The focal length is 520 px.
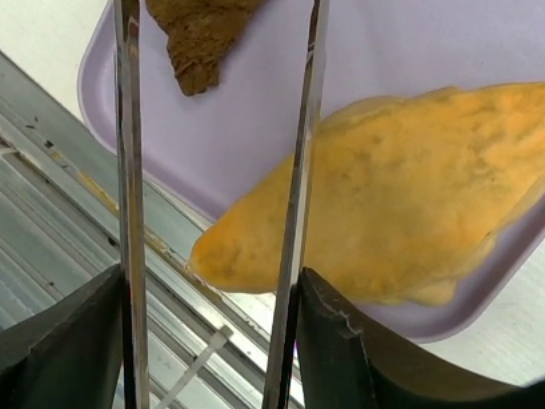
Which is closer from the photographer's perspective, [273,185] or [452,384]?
[452,384]

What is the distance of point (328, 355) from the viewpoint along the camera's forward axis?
10.0cm

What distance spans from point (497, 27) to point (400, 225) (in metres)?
0.10

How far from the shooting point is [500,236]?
22.7 centimetres

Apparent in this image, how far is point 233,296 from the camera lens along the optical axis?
27.3cm

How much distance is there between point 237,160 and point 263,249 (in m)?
0.06

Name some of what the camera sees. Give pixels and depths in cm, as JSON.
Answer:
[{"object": "tray", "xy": [500, 1], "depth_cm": 21.9}]

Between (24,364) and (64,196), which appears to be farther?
(64,196)

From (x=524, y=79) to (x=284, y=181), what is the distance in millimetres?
106

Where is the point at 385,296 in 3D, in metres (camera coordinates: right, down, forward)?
(0.041, 0.033, 0.192)

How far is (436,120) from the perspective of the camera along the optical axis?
0.19 metres

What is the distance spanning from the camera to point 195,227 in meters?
0.27

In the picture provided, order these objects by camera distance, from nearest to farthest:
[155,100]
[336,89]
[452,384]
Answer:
[452,384], [336,89], [155,100]

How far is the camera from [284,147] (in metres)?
0.25

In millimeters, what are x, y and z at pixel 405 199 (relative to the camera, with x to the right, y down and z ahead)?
(47, -2, 188)

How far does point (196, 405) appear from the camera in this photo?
11.25 inches

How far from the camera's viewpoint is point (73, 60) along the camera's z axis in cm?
27.4

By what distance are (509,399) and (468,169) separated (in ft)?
0.49
